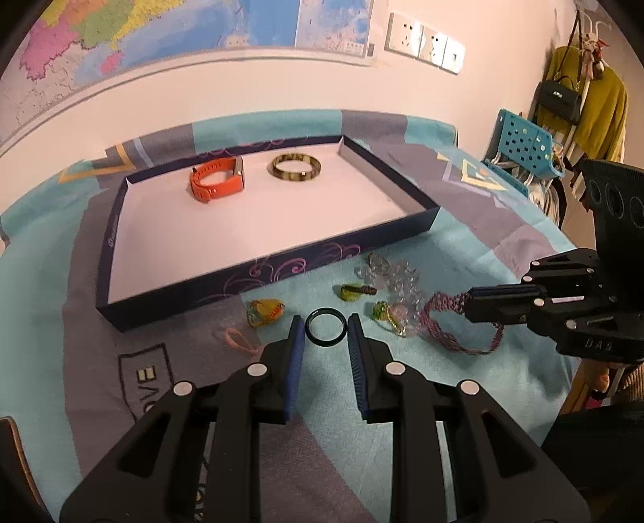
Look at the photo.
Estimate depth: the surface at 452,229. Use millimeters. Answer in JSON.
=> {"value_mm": 251}
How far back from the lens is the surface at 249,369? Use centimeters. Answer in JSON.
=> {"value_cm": 7.7}
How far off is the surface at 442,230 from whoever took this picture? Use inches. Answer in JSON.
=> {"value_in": 9.7}
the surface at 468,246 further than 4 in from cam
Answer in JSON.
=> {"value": true}
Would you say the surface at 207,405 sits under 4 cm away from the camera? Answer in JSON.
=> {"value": false}
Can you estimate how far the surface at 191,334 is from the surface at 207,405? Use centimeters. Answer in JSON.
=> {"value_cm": 9.0}
